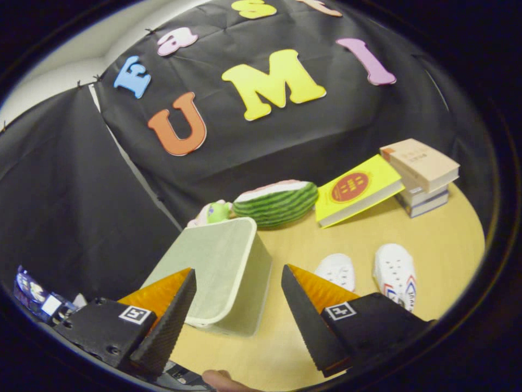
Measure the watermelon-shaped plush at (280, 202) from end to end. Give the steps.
True size ~ 27.2 cm
Edge pixels: (237, 215), (317, 192)
Apparent size = sqrt((317 - 237)**2 + (215 - 192)**2) = 83 px
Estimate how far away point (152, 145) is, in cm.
87.9
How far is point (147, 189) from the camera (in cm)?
105.7
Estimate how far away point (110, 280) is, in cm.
72.9
